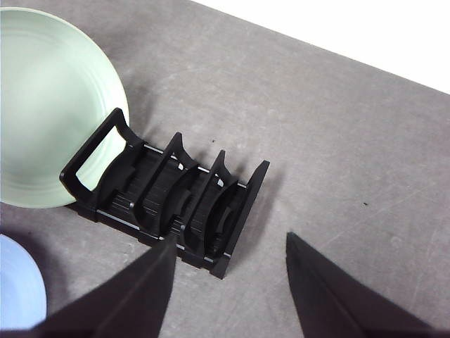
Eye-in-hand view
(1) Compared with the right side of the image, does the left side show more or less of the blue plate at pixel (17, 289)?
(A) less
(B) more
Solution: B
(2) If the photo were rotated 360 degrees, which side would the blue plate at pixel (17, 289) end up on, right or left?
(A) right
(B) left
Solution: B
